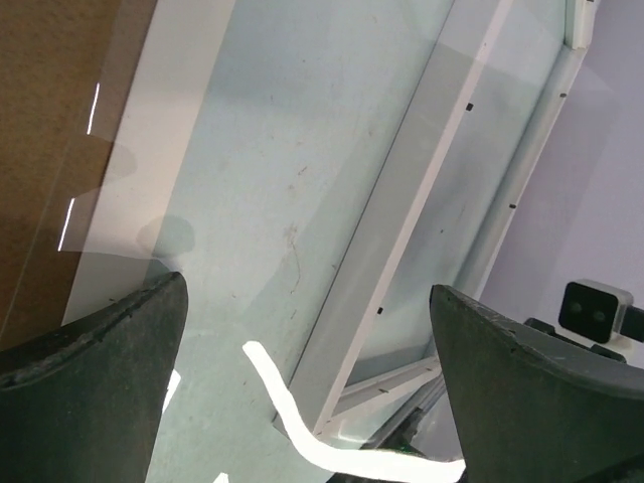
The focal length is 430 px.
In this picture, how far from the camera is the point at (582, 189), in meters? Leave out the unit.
0.702

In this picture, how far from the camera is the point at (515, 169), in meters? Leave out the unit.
0.525

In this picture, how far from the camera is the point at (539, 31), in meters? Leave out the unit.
0.414

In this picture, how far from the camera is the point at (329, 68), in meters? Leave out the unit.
0.174

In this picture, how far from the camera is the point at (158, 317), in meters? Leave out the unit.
0.126

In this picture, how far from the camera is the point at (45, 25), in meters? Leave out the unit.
0.088

